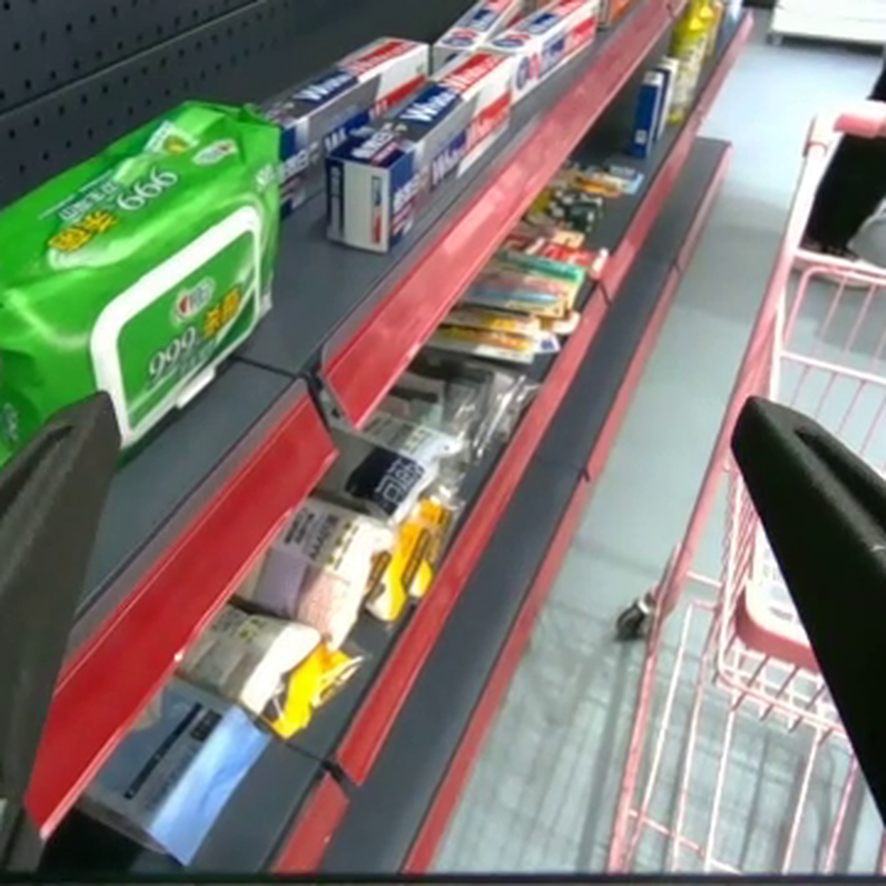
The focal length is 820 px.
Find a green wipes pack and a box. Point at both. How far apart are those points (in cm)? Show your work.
Green wipes pack: at (94, 294), depth ≈ 31.1 cm
Box: at (397, 161), depth ≈ 48.3 cm
Offset across the image ≈ 16.5 cm
Depth offset = 48.3 − 31.1 = 17.2 cm
Straight-line distance = √(offset across the image² + depth offset²) = √(16.5² + 17.2²) = 23.8 cm
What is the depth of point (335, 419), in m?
0.433
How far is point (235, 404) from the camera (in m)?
0.404
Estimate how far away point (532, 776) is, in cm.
119.9
